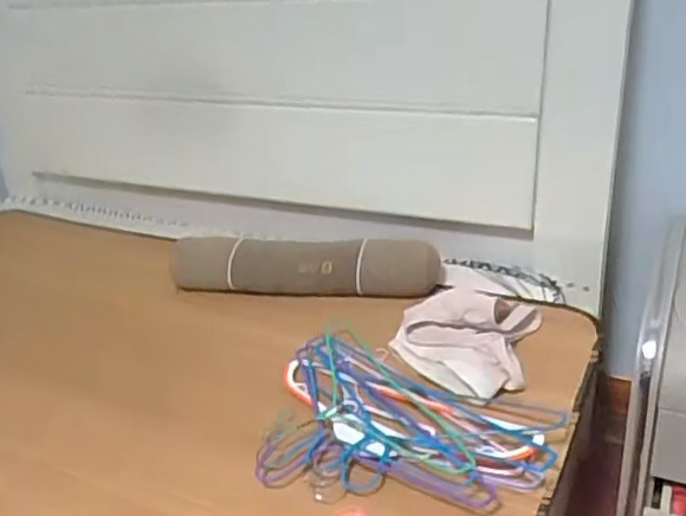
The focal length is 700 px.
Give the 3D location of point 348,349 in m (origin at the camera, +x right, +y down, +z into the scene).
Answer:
(0.008, 0.142, 1.077)

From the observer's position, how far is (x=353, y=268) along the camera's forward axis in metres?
1.211

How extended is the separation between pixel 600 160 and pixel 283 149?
677 mm

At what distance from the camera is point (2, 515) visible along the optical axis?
2.882 feet

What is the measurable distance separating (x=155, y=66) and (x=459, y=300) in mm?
806

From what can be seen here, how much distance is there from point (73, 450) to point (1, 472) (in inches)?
3.94

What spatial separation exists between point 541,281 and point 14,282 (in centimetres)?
110.1

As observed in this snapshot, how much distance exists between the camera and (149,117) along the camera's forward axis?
1581mm

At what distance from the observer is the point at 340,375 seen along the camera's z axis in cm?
103.8

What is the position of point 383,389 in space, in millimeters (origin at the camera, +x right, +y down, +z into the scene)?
(59, 189, 1001)

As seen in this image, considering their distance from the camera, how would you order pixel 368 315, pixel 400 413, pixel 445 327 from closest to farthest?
pixel 400 413 → pixel 445 327 → pixel 368 315

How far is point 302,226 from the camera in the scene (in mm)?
1444

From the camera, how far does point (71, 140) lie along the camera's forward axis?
1723 millimetres

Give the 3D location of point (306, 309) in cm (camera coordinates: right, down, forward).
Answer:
(-6.4, 9.1, 123.3)

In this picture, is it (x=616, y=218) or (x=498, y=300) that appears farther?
(x=616, y=218)

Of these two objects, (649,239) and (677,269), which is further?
(649,239)

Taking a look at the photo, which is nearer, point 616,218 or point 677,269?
point 677,269

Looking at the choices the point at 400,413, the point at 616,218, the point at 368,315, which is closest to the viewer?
the point at 400,413

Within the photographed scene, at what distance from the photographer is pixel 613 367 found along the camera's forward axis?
4.799 ft

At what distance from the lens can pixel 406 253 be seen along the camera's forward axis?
1.202m

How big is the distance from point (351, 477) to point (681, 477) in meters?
0.519

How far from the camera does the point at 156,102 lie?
5.017 ft

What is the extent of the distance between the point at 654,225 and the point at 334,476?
3.033ft
